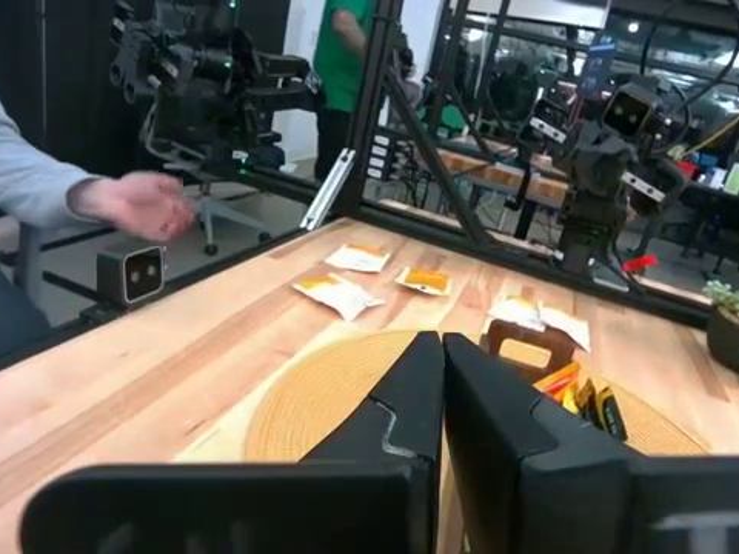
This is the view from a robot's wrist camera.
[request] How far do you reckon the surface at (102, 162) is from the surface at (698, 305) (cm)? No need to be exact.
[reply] That's roughly 302 cm.
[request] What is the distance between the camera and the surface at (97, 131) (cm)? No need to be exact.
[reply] Roughly 280 cm from the viewpoint.
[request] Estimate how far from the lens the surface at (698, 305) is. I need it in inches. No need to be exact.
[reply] Roughly 27 in.
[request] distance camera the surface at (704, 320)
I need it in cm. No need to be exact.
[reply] Depth: 66 cm.
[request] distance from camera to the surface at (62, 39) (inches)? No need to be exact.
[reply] About 99 in from the camera.
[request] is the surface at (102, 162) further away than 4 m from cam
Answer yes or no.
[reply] No
